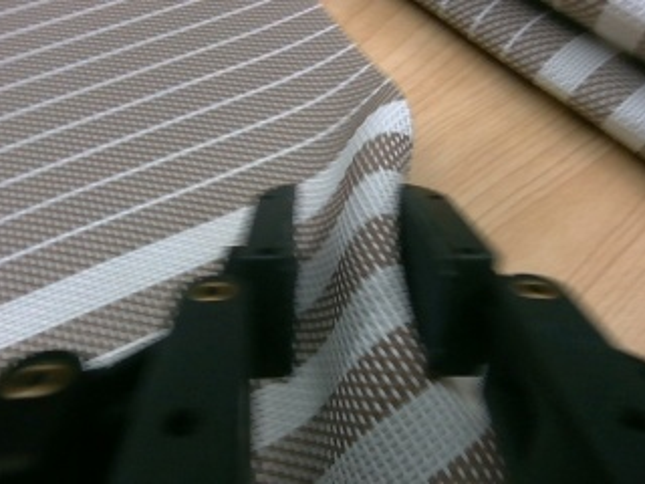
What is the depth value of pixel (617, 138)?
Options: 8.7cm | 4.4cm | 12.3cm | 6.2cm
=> 12.3cm
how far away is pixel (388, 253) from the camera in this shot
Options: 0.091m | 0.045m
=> 0.091m
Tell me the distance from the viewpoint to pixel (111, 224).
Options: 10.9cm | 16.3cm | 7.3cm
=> 10.9cm
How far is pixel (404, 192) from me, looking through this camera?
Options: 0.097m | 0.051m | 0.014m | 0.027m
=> 0.097m
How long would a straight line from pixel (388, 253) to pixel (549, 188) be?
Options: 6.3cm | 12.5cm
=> 6.3cm
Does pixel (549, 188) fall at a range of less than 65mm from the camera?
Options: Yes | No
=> No
